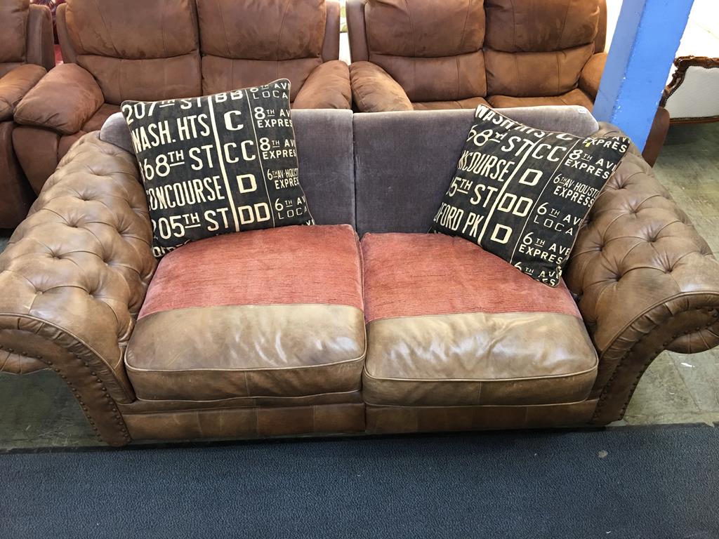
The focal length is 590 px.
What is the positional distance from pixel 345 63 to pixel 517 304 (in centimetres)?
165

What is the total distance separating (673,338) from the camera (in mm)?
1529

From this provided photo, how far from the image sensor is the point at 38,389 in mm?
1939

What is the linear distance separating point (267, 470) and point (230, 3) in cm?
205

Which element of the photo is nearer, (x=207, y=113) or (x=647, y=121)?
(x=207, y=113)

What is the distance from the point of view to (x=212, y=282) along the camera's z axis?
5.56 ft

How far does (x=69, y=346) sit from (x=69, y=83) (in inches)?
63.5

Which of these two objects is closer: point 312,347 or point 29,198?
point 312,347

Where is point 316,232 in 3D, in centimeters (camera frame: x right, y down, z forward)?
(-14, -12, 192)

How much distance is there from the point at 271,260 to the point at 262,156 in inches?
12.6

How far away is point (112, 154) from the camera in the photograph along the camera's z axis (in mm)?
1892

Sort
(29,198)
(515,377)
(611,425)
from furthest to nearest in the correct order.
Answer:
(29,198) > (611,425) > (515,377)

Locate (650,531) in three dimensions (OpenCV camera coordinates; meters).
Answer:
(0.77, 0.70, 1.57)

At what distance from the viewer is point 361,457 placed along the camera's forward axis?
1749 mm

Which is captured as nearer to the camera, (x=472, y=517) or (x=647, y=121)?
(x=472, y=517)

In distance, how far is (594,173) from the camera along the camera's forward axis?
166 centimetres

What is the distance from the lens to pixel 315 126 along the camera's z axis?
75.3 inches

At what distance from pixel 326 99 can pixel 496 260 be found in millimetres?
1002

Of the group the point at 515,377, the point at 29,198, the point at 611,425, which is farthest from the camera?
the point at 29,198

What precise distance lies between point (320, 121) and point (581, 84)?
63.6 inches

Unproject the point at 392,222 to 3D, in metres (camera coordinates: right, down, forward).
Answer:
(0.11, -0.16, 2.04)

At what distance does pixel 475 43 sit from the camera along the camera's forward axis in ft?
9.20

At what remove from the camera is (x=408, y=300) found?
1680 millimetres
